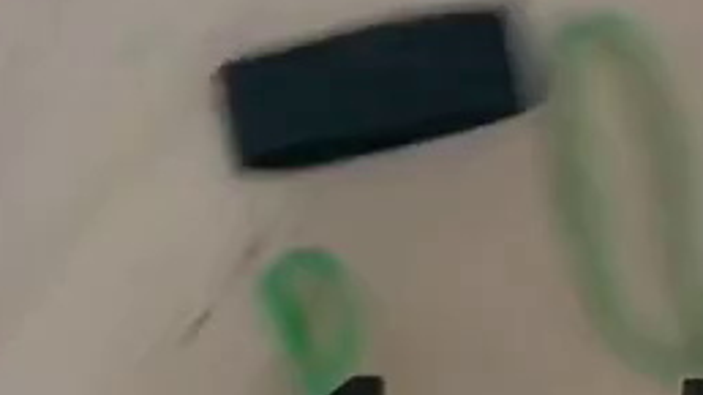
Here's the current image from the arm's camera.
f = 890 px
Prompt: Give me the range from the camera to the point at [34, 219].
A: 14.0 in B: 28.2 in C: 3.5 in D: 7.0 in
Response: D

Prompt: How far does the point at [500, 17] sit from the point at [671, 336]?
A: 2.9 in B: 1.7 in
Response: A

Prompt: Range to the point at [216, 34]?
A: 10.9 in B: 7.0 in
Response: B

